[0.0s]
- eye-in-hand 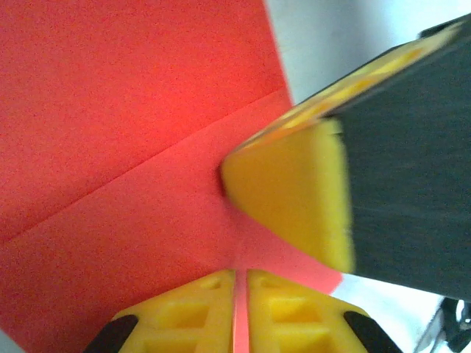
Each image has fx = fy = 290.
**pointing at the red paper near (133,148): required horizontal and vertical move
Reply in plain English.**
1.1 in left and 1.8 in up should do it.

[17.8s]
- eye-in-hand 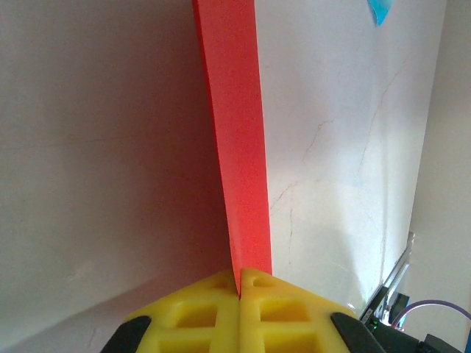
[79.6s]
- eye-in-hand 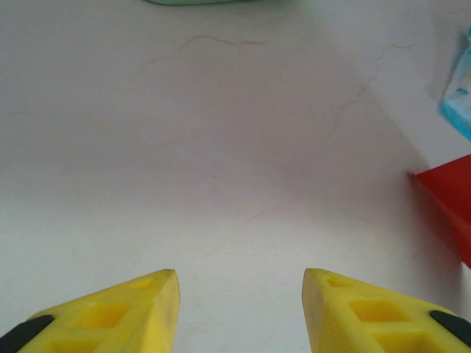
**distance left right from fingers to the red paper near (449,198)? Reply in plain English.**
8.0 in right to line up with the red paper near (449,198).

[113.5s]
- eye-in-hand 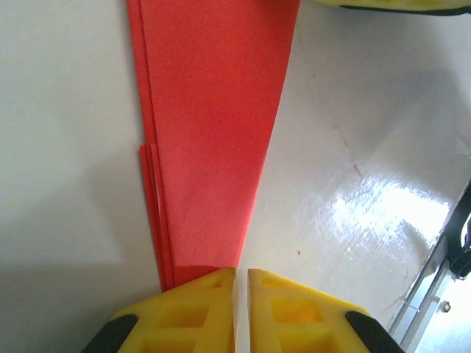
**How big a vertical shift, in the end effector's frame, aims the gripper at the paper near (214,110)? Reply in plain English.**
Should be 2.1 in up.

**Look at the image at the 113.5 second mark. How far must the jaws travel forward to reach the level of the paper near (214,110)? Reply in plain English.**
Approx. 0.4 in.

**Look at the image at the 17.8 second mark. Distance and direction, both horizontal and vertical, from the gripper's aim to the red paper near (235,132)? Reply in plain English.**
Slide 0.1 in left and 1.3 in up.

